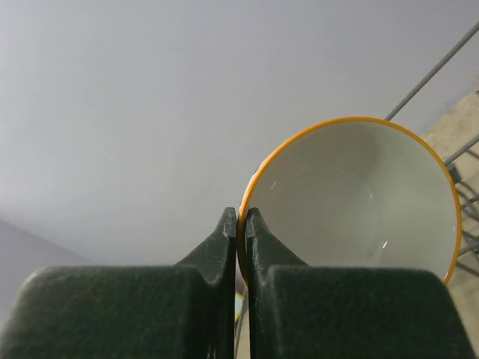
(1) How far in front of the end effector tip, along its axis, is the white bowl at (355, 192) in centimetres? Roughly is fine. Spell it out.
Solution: Two centimetres
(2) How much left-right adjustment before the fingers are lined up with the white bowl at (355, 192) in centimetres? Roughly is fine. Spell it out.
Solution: Six centimetres right
